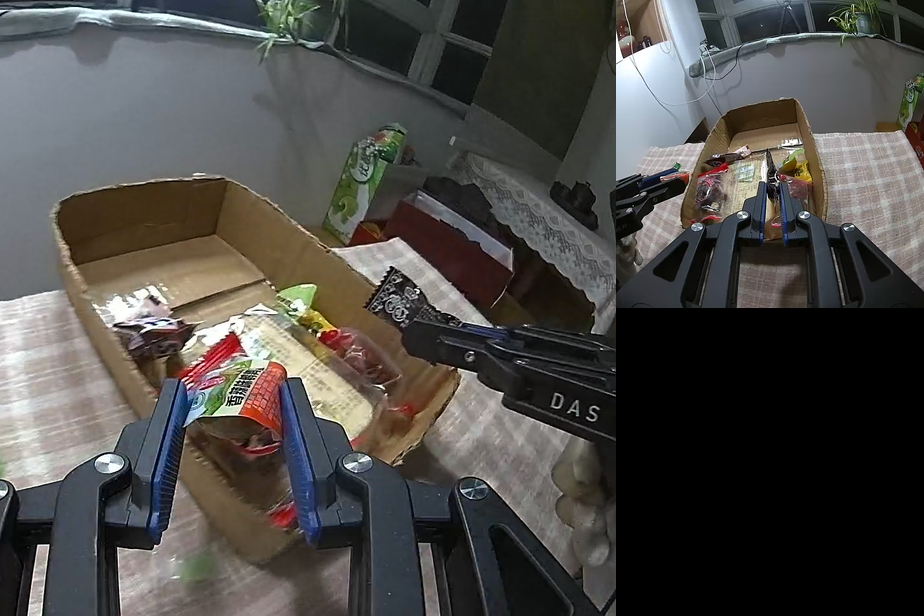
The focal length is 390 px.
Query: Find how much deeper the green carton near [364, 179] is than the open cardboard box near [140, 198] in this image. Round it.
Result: 60 cm
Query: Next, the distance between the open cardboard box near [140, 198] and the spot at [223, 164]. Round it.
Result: 46 cm
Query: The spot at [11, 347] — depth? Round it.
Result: 19 cm
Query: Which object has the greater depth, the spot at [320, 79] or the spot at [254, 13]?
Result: The spot at [320, 79]
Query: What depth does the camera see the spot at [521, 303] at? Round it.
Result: 141 cm
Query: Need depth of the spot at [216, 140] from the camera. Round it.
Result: 65 cm
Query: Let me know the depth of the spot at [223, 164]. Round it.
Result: 69 cm
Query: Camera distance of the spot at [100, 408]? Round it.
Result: 19 cm
